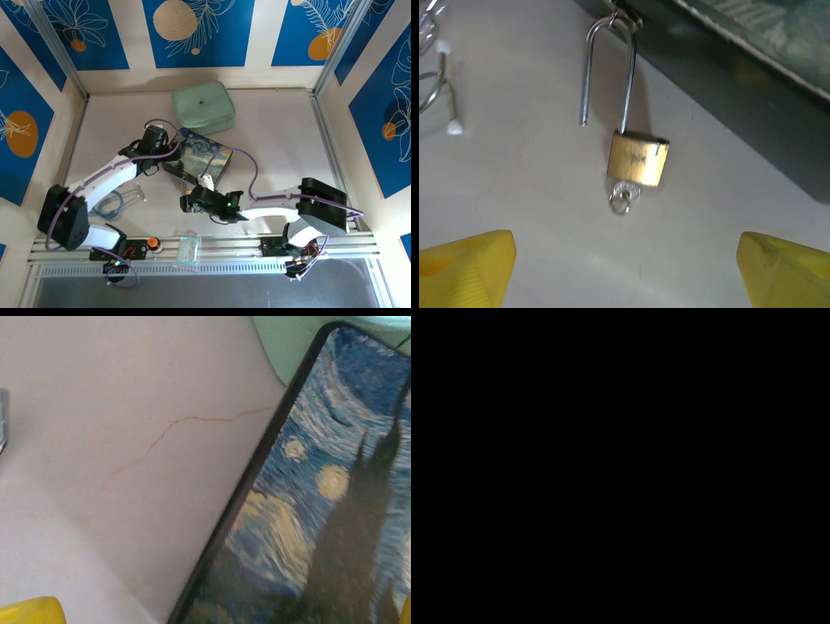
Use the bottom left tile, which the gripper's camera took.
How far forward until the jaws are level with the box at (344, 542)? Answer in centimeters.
3.7 cm.
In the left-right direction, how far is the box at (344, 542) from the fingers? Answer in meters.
Right: 0.043 m.
